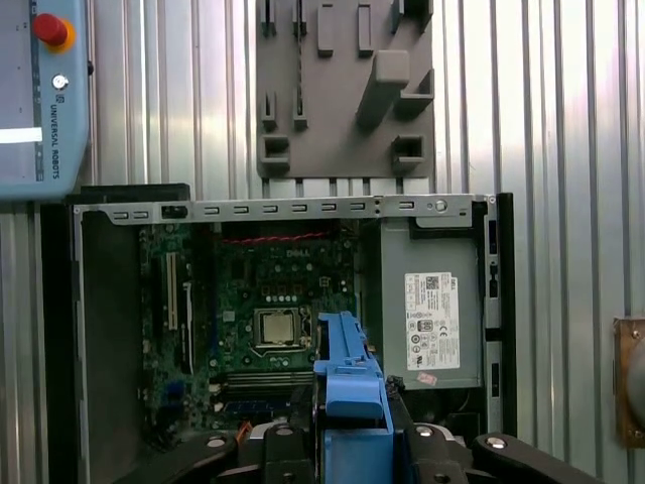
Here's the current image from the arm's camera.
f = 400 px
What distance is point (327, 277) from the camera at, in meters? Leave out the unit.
0.450
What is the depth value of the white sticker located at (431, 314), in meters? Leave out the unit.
0.319
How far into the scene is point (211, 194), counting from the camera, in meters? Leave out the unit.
0.465
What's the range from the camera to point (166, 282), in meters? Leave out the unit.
0.449
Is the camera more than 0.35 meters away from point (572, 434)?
yes
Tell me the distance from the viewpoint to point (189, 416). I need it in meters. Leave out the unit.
0.451
